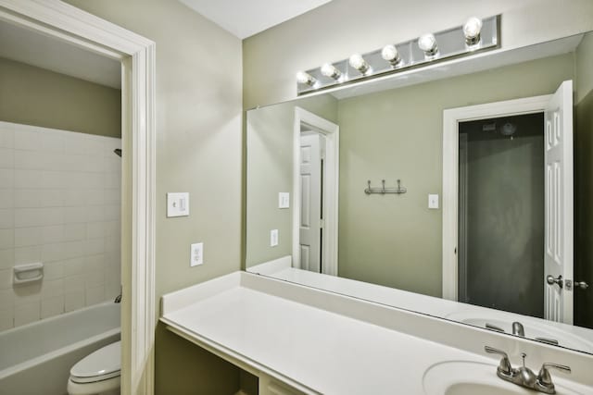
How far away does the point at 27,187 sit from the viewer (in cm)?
213

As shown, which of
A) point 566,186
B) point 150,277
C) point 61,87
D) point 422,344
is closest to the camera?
point 566,186

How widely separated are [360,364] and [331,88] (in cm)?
123

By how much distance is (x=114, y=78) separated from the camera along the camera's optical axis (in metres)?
2.42

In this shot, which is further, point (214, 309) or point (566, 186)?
point (214, 309)

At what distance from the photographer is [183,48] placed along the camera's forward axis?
4.72ft

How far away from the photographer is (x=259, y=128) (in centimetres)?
174

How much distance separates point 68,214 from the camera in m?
2.34

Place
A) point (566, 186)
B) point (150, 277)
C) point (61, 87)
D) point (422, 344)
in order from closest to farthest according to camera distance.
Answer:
point (566, 186) < point (422, 344) < point (150, 277) < point (61, 87)

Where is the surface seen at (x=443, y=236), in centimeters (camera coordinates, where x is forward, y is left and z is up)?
(116, -61, -16)

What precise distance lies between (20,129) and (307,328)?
2.54m

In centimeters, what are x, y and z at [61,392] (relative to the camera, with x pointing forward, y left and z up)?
(189, 159, -132)

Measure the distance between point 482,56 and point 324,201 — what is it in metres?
0.89

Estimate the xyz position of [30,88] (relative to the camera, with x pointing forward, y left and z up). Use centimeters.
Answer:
(214, 203, 83)

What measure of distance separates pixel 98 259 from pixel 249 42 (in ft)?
7.46

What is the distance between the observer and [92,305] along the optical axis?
2.47 meters

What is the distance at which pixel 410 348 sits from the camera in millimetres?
1059

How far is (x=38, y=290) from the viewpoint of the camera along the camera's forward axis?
7.14 ft

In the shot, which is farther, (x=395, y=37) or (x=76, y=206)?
(x=76, y=206)

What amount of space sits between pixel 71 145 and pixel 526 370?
3.17 m

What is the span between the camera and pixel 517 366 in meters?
0.96

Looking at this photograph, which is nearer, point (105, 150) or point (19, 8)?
point (19, 8)

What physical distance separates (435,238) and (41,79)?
2.98 meters
